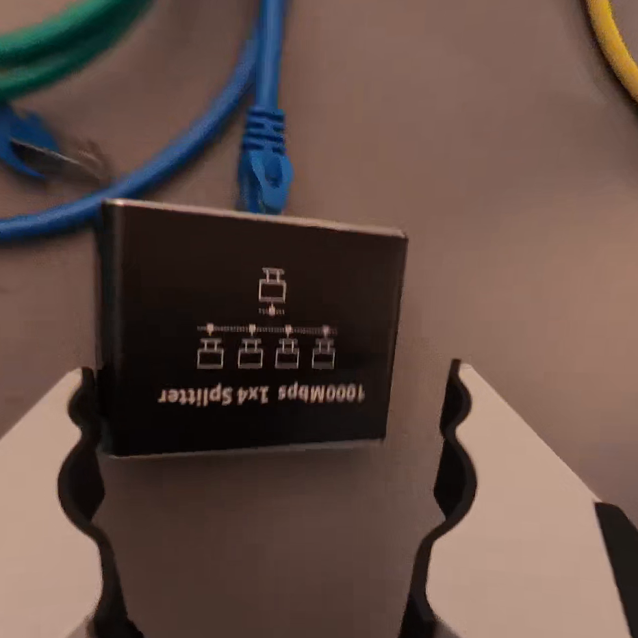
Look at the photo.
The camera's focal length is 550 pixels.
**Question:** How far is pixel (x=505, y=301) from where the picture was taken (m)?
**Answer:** Looks like 0.215m.

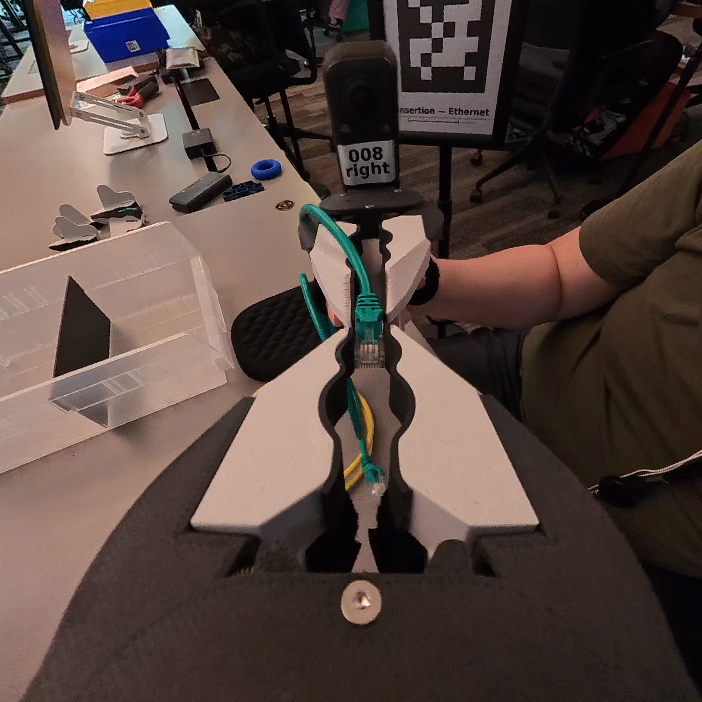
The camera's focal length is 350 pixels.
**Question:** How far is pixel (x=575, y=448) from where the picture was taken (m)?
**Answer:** Looks like 0.368m.

